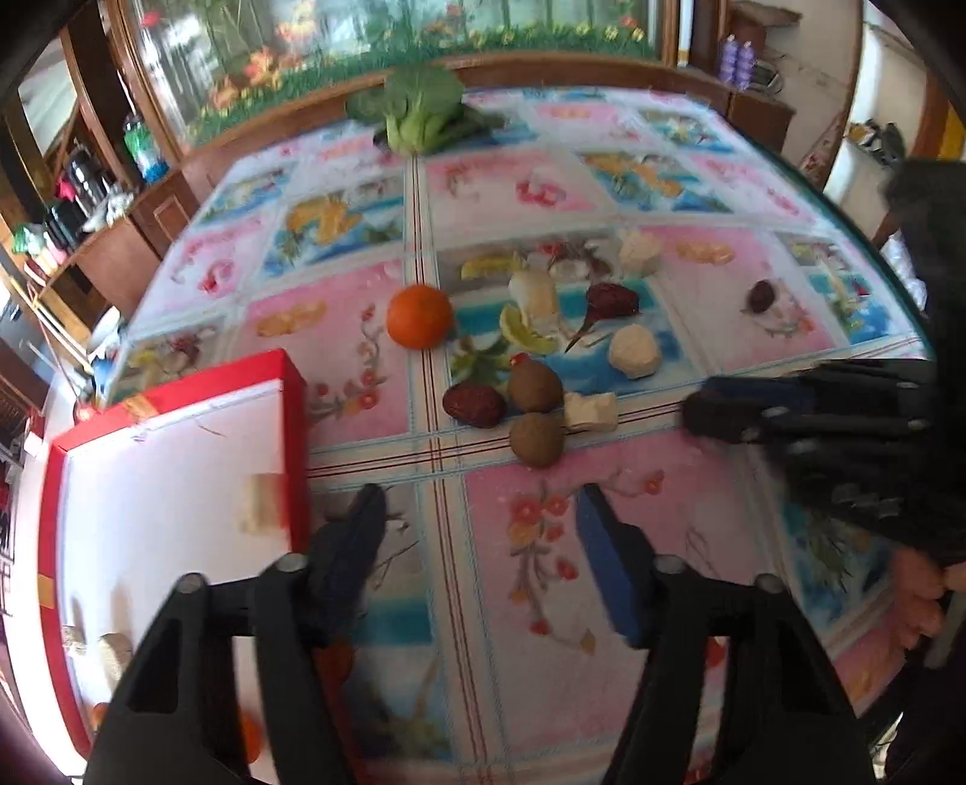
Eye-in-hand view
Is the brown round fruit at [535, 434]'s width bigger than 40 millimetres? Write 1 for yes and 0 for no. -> 0
